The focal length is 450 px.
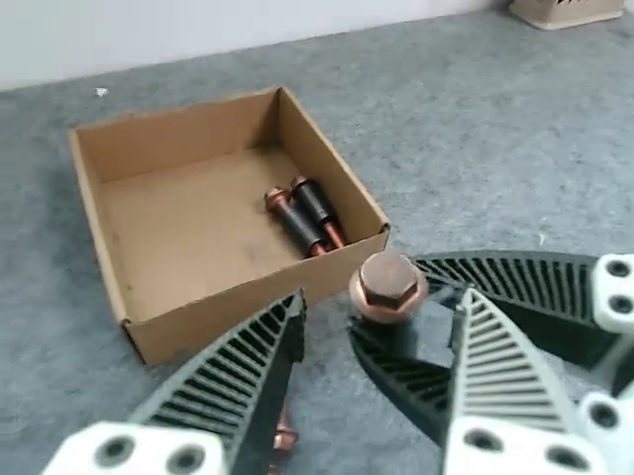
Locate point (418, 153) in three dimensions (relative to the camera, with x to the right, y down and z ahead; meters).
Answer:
(0.082, -0.069, 0.365)

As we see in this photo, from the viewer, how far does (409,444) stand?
226 mm

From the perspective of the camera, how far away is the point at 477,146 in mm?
375

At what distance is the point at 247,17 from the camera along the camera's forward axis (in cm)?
44.6

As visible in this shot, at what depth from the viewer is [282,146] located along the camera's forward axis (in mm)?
354

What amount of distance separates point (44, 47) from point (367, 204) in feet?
1.069

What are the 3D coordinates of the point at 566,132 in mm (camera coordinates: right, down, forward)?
(218, -94, 396)

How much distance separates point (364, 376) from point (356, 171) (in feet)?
0.537

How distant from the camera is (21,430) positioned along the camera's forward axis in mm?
219

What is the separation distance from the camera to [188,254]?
287mm

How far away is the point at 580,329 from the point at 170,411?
10.0 centimetres

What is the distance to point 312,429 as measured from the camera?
227mm

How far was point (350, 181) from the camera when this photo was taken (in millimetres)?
270

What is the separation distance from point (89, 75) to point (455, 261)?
0.412m

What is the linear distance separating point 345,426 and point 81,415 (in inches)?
5.23

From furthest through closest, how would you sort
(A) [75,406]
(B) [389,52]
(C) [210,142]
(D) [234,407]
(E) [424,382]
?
(B) [389,52] > (C) [210,142] > (A) [75,406] > (E) [424,382] > (D) [234,407]

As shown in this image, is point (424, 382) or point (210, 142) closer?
point (424, 382)

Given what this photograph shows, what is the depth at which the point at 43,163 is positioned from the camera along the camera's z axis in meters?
0.333

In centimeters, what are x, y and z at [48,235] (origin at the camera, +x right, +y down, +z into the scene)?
(-17.6, -0.2, 29.4)

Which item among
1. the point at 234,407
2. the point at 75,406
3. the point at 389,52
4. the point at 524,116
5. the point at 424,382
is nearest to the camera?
the point at 234,407

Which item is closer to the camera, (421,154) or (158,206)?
(158,206)

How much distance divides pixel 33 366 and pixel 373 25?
18.48 inches

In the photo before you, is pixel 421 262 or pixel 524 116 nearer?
pixel 421 262
